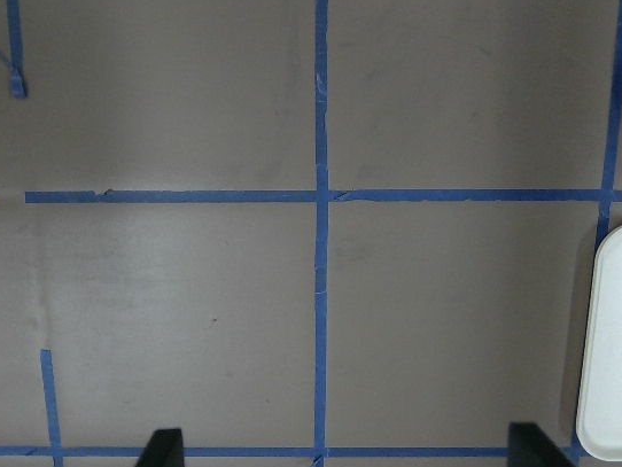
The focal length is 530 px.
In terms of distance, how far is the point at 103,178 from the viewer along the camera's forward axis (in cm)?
44.1

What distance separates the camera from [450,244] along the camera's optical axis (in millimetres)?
458

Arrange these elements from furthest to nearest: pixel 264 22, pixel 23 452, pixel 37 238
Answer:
pixel 23 452
pixel 37 238
pixel 264 22

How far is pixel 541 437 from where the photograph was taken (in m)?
0.13

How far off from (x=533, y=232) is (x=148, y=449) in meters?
0.40

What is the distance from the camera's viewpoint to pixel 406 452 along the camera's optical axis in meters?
0.50

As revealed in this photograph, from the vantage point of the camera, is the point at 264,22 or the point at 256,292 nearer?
the point at 264,22

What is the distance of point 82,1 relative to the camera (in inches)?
16.31

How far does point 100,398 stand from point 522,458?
431 millimetres

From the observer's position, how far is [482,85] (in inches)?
17.00

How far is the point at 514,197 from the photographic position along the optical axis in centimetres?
45.0

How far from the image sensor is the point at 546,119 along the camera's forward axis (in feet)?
1.44

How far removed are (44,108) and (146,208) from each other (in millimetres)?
113

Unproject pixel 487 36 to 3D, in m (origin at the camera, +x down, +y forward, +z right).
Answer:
(-0.155, 0.424, 0.138)

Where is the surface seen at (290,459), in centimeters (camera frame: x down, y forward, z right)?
(21.3, 49.6, -1.9)

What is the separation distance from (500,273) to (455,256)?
0.04 metres

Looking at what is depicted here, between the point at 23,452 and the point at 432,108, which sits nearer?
the point at 432,108

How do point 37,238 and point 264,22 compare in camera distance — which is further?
point 37,238

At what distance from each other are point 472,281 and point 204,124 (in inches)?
10.36

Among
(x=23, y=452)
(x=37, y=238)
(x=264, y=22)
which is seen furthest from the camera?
(x=23, y=452)

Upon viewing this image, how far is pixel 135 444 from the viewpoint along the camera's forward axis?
486mm

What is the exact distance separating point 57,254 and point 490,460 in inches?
17.17

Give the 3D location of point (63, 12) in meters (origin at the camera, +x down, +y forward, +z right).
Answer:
(-0.173, 0.416, -0.193)
